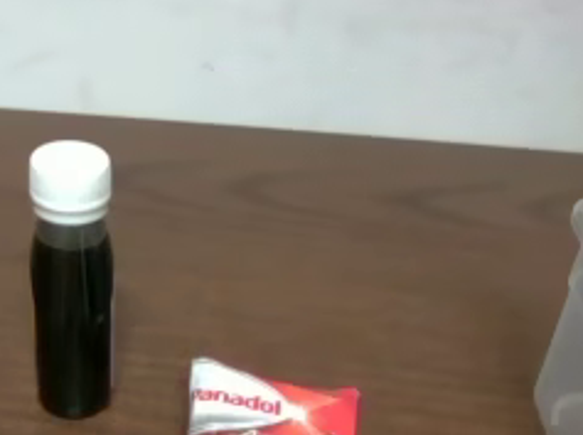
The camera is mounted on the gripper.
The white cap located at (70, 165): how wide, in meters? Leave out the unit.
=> 0.028
